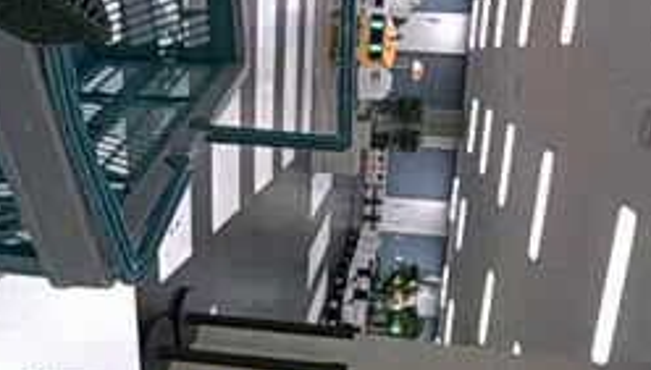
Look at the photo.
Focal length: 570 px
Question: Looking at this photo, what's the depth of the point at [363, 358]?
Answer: 2.95 m

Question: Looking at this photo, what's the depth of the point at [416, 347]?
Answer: 3.09 m

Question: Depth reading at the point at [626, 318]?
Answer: 3.86 m

